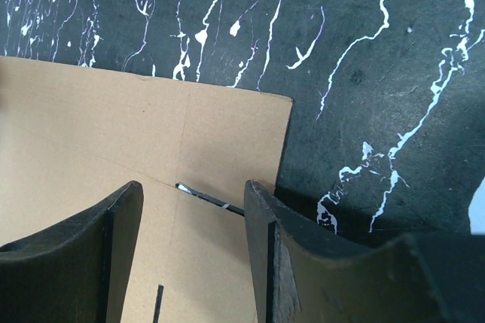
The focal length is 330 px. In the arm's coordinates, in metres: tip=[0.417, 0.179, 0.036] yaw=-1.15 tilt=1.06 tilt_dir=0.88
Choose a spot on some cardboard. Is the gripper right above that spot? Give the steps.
Cardboard: at (89, 129)
Going straight down, the gripper lands at: (219, 184)
Gap right in the picture ≈ -0.114 m
Gap up in the picture ≈ 0.035 m
Picture right, in the arm's axes = (cos(yaw), sin(yaw)) = (cos(-1.15), sin(-1.15)) = (0.408, -0.913)
Picture up, in the arm's axes = (-sin(yaw), cos(yaw)) = (0.913, 0.408)
Move = gap right × picture right + gap up × picture up = -0.114 × (0.408, -0.913) + 0.035 × (0.913, 0.408) = (-0.015, 0.118) m
Target = tip + move = (0.417, 0.179) + (-0.015, 0.118) = (0.402, 0.297) m
Distance to move = √((-0.015)² + 0.118²) = 0.119 m
Lined up (within 0.02 m)? 0.119 ≥ 0.02, so no
